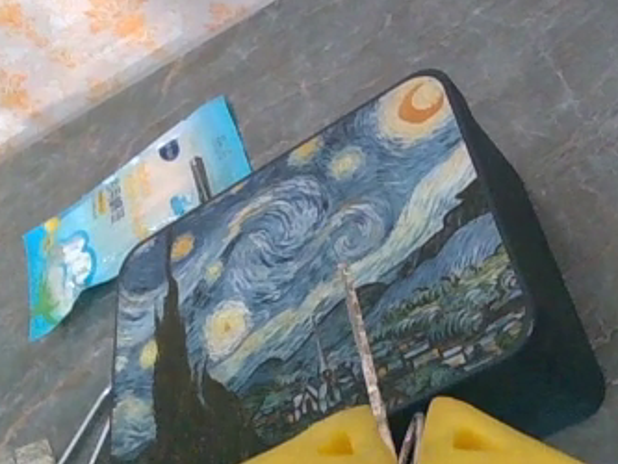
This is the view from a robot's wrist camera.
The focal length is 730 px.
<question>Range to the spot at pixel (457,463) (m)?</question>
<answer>Approximately 0.076 m</answer>
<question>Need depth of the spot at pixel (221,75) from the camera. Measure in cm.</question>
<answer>Approximately 52.5 cm</answer>
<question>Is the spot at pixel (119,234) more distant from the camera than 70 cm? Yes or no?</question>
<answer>No</answer>
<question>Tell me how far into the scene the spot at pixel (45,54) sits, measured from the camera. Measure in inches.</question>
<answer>Approximately 24.9 in</answer>
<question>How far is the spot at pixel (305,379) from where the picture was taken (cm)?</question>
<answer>Approximately 24.6 cm</answer>
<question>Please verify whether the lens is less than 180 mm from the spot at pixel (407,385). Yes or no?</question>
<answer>No</answer>
